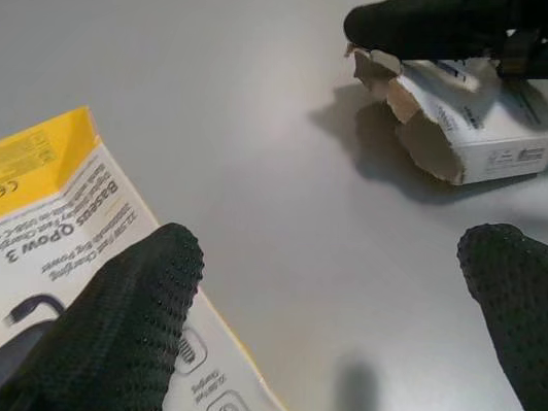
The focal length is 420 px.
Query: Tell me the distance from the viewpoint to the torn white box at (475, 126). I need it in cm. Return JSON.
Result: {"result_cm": 19.3}
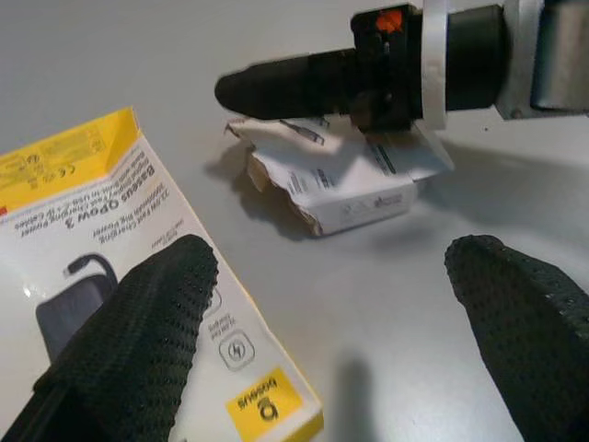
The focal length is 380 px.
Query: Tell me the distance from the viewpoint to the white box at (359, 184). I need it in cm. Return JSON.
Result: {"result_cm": 20.4}
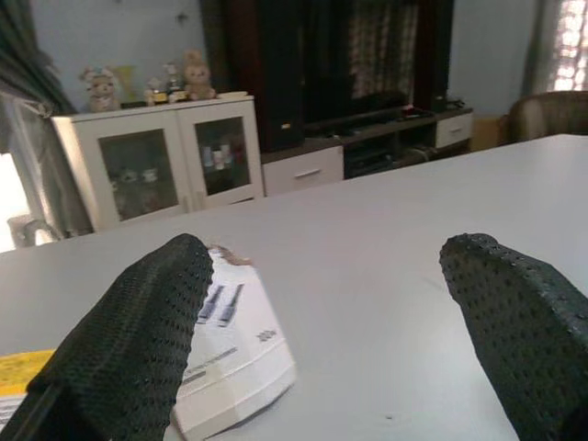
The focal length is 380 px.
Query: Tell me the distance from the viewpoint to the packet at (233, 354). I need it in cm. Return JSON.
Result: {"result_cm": 26.5}
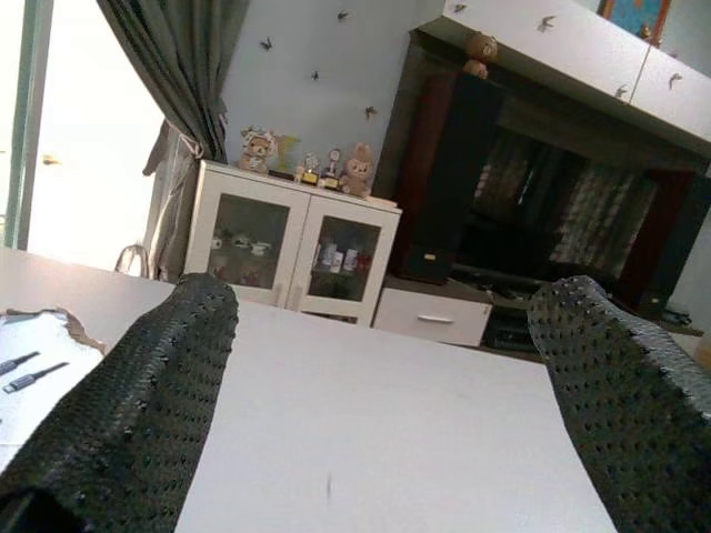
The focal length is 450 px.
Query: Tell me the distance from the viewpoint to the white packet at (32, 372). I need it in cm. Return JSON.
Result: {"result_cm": 29.8}
